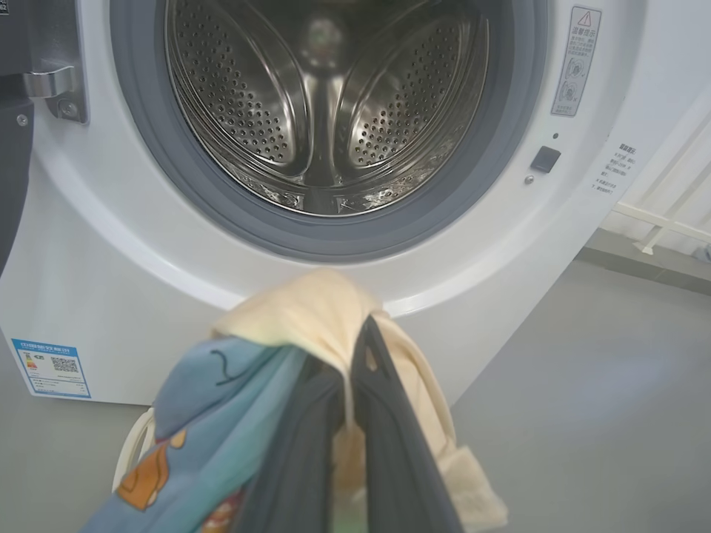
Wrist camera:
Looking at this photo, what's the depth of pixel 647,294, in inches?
50.0 in
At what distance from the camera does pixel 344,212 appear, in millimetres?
388 mm
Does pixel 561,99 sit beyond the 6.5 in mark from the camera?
yep
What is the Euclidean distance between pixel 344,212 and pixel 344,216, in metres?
0.006 m
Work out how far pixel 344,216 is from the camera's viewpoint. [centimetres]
38.5 cm
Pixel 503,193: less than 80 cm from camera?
yep
